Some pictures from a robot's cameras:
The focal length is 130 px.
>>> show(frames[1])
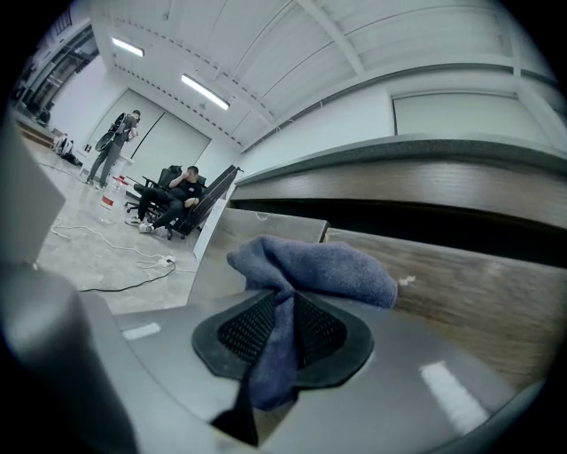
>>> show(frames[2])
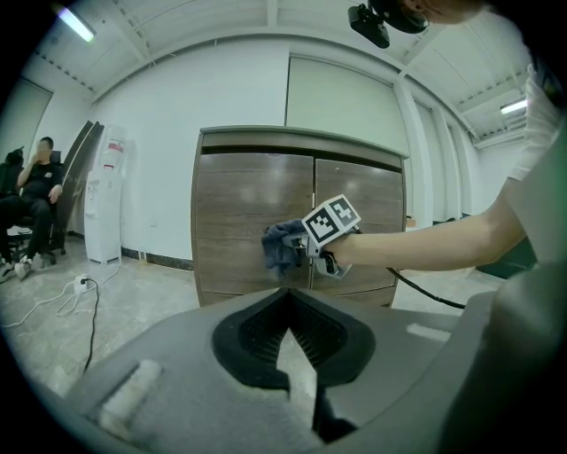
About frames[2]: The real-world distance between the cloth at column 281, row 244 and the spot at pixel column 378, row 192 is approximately 38 cm.
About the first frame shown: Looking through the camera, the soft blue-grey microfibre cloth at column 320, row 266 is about 7 cm away.
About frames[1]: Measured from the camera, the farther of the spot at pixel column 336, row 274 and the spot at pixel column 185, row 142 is the spot at pixel column 185, row 142.
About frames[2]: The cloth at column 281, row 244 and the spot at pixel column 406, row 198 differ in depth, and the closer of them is the cloth at column 281, row 244.
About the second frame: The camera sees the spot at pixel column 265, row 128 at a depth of 35 cm.
